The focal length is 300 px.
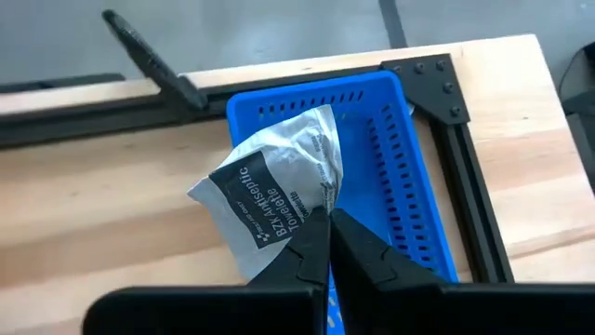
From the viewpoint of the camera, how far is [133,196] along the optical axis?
0.220 meters

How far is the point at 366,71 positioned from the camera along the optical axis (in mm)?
242

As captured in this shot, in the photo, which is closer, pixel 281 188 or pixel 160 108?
pixel 281 188

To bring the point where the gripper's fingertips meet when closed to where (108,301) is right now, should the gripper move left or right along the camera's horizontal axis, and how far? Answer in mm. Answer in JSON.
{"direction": "left", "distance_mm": 33}

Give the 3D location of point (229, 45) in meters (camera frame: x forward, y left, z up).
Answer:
(0.934, 0.230, 0.381)

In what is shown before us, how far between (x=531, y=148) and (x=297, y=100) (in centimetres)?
21.2

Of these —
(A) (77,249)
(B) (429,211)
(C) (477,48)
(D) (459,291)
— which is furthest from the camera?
(C) (477,48)

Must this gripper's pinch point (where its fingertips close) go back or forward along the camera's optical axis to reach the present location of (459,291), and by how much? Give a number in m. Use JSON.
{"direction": "back", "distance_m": 0.074}

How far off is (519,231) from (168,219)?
0.904 ft

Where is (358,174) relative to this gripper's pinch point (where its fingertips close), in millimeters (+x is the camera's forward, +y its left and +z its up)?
(128, -33, 13)

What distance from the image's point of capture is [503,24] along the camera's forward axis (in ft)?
3.454

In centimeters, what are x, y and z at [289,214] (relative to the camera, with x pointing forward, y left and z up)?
(11.4, 0.5, -1.8)

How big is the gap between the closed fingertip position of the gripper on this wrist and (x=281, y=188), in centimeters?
2.2

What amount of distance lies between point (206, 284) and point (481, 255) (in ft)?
0.658

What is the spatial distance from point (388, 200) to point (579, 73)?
1.200 metres

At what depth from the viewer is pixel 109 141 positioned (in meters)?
0.225

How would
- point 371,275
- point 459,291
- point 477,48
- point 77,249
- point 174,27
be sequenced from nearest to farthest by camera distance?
point 459,291
point 371,275
point 77,249
point 477,48
point 174,27

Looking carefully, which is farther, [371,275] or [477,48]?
[477,48]

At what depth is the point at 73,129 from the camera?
0.700 ft

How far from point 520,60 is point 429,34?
0.852 metres

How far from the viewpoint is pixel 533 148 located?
0.258 m

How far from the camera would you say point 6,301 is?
7.83 inches

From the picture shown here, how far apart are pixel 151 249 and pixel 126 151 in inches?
2.98

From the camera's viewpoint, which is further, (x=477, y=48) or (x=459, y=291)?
(x=477, y=48)

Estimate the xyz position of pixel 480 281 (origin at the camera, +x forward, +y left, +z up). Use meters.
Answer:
(0.222, -0.131, -0.084)

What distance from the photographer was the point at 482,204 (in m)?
0.227

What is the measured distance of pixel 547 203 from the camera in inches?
9.83
